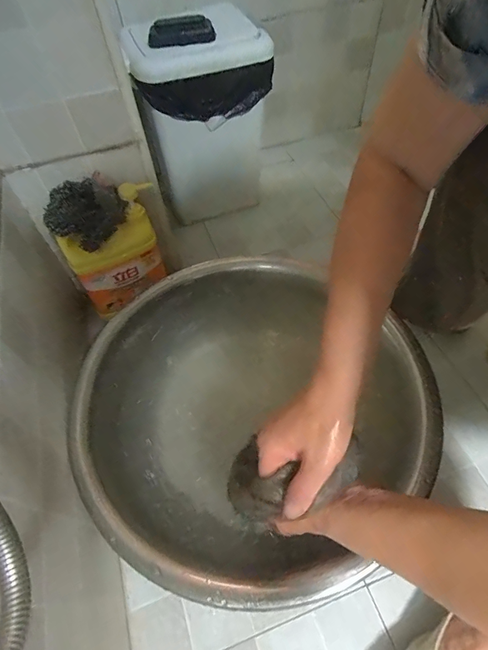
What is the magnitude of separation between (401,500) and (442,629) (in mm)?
239

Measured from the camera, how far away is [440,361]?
657mm

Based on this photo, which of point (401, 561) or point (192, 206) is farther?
point (192, 206)

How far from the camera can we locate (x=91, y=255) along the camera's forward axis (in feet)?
1.889

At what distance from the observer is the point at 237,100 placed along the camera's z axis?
70.4 cm

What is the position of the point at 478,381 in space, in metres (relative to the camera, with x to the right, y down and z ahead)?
(0.396, 0.095, 0.631)

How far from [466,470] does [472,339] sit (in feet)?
0.736

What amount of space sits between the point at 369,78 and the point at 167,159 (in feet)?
2.543

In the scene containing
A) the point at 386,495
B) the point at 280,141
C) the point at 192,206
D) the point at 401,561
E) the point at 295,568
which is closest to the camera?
the point at 401,561

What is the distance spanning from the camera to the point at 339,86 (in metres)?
1.075

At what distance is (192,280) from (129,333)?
12.7 cm

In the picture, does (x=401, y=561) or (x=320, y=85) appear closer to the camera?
(x=401, y=561)

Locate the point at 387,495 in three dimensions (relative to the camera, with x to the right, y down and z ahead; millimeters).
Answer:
(119, 141, 310)

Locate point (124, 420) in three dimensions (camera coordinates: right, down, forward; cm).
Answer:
(-17.4, 13.8, 54.1)

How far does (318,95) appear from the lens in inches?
41.18

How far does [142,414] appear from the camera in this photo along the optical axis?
21.81 inches

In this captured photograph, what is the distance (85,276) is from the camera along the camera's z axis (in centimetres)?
59.6

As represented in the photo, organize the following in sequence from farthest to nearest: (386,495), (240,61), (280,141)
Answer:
1. (280,141)
2. (240,61)
3. (386,495)

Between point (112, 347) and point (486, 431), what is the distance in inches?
23.38

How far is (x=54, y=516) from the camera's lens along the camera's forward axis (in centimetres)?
35.9

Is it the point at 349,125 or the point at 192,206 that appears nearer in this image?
the point at 192,206

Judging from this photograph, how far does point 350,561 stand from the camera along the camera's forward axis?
1.197ft

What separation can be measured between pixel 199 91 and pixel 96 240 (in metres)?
0.334
